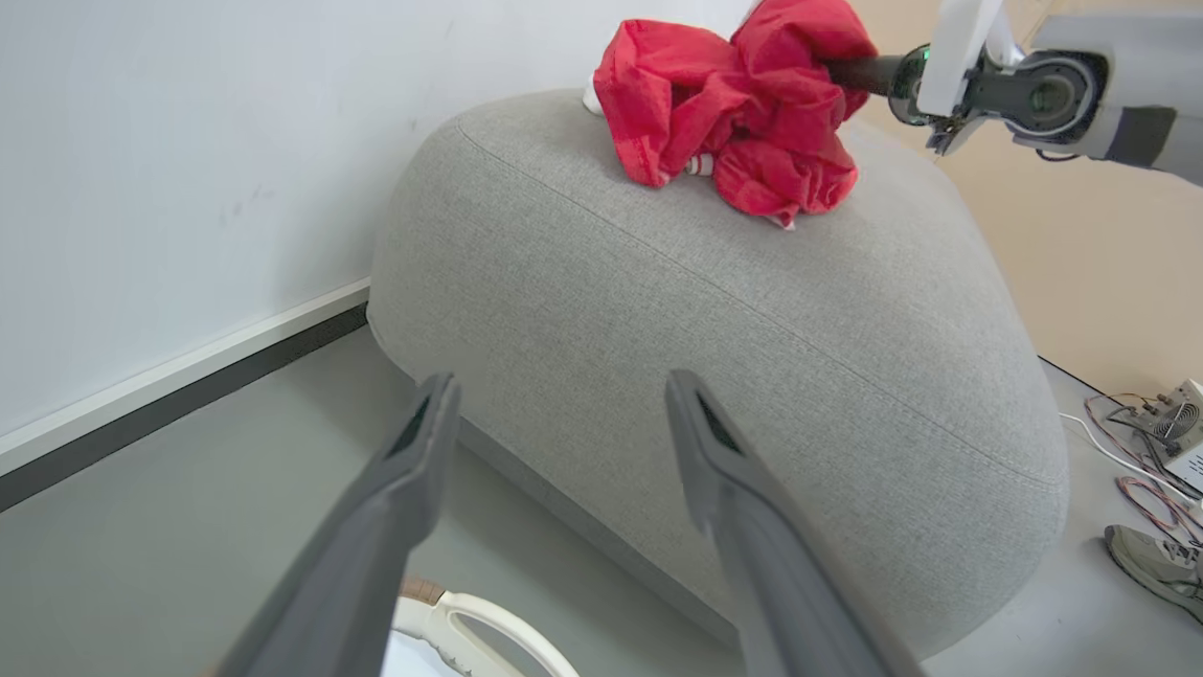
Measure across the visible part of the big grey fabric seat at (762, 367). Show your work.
Physical size ≈ 54.8 cm
Edges: (370, 293), (1060, 423)
Apparent size = √((1060 - 370)² + (423 - 293)²) = 702 px
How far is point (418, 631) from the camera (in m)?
0.326
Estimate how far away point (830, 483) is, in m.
0.321
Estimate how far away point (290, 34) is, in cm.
38.3
